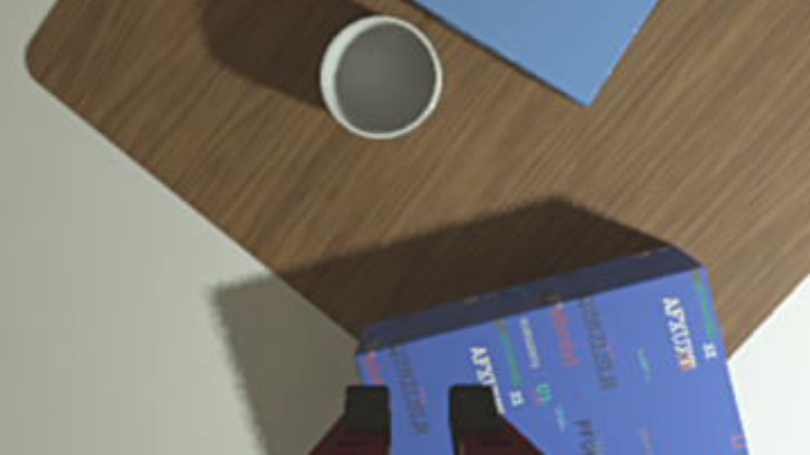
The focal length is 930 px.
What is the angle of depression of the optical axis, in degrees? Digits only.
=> 81
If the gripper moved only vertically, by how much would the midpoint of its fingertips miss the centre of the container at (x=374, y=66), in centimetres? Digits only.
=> 6.7
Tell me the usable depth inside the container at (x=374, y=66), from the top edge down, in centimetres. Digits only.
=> 3.8
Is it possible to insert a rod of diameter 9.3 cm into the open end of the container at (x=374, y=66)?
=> Nope
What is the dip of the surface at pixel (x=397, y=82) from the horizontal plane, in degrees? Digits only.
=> 0
